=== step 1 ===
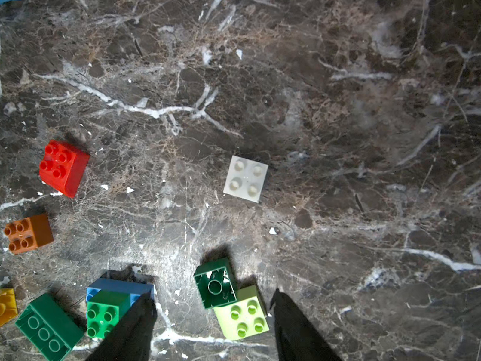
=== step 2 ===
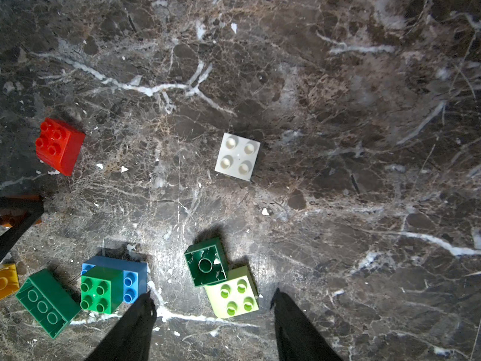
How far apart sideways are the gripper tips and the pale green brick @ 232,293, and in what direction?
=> Right by 0.019 metres.
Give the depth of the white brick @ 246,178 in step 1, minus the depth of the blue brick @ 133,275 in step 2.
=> -0.028 metres.
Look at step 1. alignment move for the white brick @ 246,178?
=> Right by 0.029 metres, up by 0.015 metres.
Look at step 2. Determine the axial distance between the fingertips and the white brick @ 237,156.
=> ~0.101 metres.
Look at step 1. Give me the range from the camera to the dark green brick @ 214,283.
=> ~0.190 metres.
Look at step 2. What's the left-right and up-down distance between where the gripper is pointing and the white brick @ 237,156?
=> Right by 0.021 metres, up by 0.032 metres.
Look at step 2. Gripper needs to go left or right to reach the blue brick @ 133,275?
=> Left.
